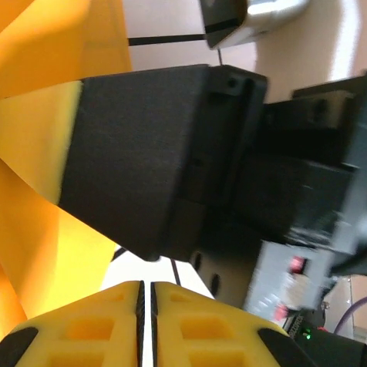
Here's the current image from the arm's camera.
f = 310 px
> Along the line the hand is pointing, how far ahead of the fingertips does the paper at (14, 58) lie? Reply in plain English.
Around 0.051 metres forward.
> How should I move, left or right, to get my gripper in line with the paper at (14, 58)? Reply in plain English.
Left!
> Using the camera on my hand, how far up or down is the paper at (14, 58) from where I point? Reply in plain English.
0.064 metres up in the tool frame.
